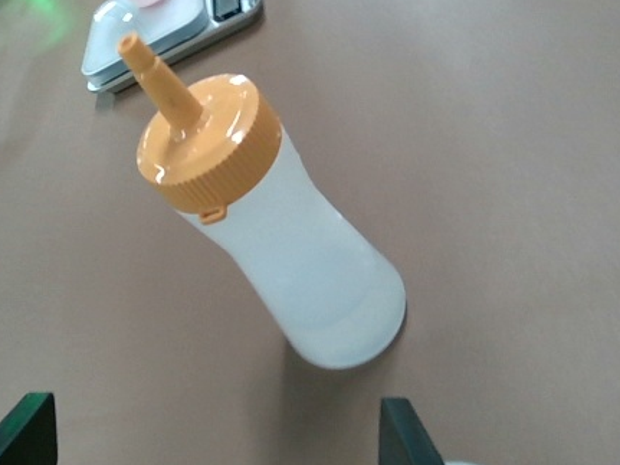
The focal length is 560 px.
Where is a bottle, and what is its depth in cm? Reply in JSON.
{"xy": [219, 156], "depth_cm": 18.2}
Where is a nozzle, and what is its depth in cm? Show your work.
Location: (161, 84)
Edge pixels: (123, 39), (194, 126)
Size in pixels = √((194 - 123)² + (126 - 39)²) = 112 px
True size ≈ 3.7 cm
Depth = focal length · true size / size in pixels = 560 · 3.7 / 112 = 18.5 cm
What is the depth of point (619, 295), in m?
0.250
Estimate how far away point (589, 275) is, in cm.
26.2
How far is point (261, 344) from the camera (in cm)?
32.5
